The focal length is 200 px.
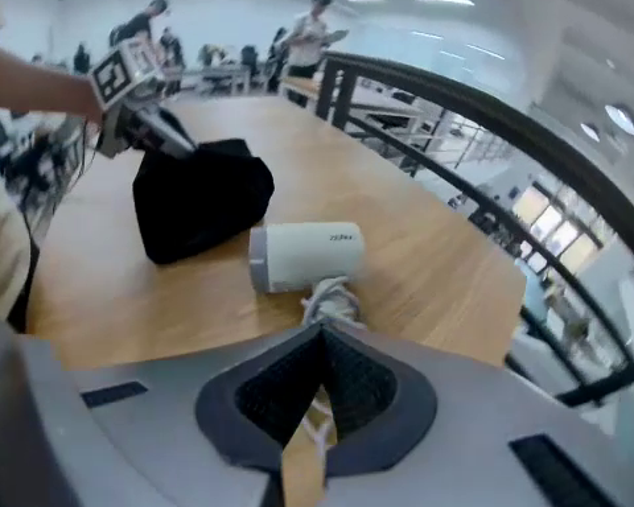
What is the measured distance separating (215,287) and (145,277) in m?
0.094

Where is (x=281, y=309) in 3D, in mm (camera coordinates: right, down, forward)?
(-39, 63, 219)

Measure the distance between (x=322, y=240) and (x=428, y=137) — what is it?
6.078 ft

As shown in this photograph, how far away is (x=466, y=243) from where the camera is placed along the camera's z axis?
34.3cm

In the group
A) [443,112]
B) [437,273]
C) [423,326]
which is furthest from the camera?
[443,112]

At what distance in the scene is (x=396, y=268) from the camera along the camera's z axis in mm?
279

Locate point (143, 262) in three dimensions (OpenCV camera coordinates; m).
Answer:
(-0.226, 0.017, 0.216)

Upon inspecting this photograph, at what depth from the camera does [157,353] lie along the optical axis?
0.533 ft

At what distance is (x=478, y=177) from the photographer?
108.65 inches

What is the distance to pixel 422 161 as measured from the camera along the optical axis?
511mm

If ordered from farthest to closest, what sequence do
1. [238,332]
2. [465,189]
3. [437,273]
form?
[465,189] → [437,273] → [238,332]

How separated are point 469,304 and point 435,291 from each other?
6.3 centimetres

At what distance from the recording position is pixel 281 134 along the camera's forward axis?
511mm

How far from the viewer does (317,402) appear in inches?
6.54

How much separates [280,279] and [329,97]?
930 mm

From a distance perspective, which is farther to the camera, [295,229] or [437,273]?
[437,273]

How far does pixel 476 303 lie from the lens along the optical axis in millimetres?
258

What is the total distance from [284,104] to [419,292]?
893mm

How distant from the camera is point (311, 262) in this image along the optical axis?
0.204 metres

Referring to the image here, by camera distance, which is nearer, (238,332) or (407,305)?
(238,332)

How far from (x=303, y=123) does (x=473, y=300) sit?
2.243 ft

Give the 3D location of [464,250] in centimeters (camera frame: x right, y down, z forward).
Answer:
(28.0, 0.0, 32.9)
